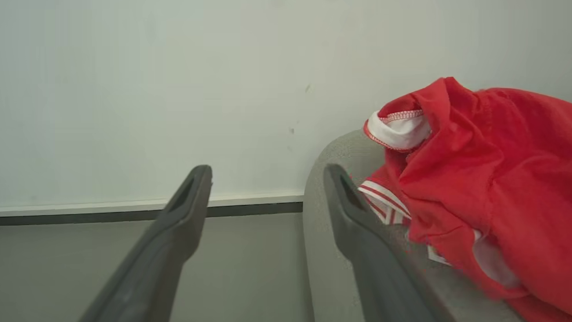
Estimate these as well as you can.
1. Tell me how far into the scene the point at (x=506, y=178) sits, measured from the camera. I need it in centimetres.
21.7 cm
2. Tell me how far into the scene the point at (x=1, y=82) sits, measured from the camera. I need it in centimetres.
51.4 cm
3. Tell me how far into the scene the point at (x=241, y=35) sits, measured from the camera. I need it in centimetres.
48.5 cm
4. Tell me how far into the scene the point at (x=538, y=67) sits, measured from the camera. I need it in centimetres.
52.2 cm
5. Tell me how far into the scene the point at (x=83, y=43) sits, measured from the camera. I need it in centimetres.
48.2 cm
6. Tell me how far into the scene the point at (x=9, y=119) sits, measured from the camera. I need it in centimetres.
56.1 cm
